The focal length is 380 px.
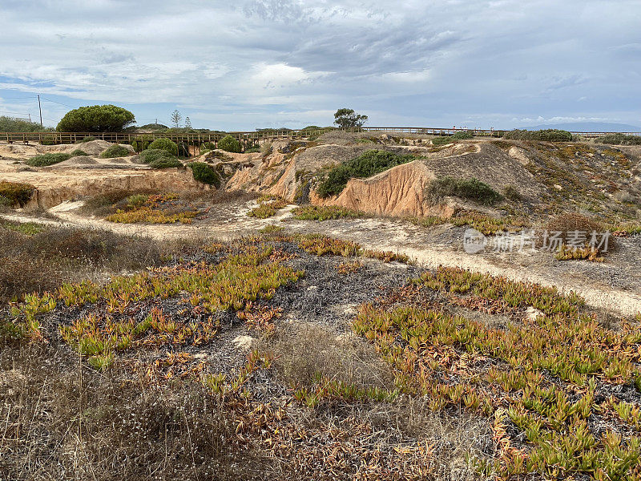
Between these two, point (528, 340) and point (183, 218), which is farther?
point (183, 218)

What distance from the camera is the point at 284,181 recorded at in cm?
2469

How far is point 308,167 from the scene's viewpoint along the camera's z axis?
24328 mm

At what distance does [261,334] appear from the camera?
19.9 ft

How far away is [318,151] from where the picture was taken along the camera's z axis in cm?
2594

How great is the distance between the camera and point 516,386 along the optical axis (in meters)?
4.45

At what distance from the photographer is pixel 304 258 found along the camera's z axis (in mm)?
10336

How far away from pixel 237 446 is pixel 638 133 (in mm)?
50684

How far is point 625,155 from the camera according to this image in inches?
989

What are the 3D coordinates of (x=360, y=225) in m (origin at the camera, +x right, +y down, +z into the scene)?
(1.69, -0.62, 15.75)

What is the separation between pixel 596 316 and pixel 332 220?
11510mm

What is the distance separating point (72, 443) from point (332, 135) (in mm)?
34722

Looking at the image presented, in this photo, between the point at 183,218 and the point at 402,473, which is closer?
the point at 402,473

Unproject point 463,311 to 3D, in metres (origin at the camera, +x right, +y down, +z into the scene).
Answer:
(2.68, 1.33, 7.06)

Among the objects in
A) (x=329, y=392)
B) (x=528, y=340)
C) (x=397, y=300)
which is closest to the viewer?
(x=329, y=392)

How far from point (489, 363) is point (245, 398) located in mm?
3237

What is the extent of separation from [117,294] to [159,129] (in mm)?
73486

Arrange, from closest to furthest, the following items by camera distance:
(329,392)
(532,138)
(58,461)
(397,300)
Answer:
(58,461) < (329,392) < (397,300) < (532,138)

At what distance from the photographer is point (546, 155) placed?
2419 cm

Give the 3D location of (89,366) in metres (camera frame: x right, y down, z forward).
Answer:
(-3.11, 1.70, 5.06)

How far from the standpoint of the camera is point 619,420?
12.9 ft

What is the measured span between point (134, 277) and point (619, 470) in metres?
8.40
